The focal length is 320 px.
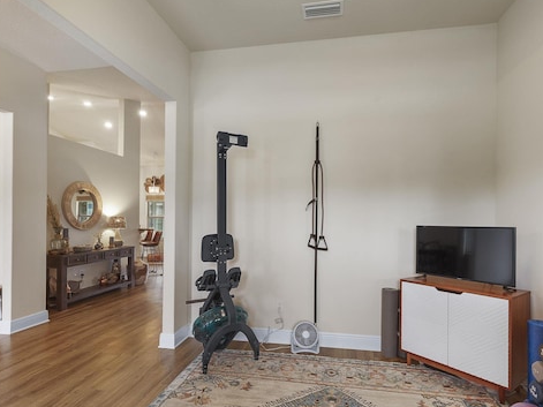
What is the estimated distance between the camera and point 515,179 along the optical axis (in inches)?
103

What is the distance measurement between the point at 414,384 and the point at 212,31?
361 cm

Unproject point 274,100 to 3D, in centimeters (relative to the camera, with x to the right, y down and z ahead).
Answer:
(4, -107, 339)

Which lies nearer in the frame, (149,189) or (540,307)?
(540,307)

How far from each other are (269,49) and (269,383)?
126 inches

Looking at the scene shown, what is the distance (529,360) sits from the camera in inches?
80.9

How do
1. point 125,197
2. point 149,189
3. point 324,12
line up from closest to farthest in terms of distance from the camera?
point 324,12
point 125,197
point 149,189

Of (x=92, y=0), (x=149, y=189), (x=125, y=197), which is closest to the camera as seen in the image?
(x=92, y=0)

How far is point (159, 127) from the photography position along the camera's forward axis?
7413 millimetres

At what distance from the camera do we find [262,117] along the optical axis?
134 inches

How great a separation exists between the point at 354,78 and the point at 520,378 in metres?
2.87

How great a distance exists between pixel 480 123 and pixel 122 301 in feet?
17.2

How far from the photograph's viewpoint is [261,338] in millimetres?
3310

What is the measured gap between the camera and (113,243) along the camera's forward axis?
582 cm

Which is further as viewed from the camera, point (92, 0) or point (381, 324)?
point (381, 324)

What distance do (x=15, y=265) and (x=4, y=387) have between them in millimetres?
1705

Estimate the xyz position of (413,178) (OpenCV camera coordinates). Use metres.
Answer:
(1.38, -0.24, 3.08)

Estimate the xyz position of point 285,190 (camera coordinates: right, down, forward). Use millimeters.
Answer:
(148, -128, 3330)

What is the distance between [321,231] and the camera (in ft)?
10.6

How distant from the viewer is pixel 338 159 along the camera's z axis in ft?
10.6

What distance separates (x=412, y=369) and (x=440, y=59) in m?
2.87

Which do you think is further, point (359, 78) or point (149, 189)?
point (149, 189)

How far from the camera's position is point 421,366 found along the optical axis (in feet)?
8.88
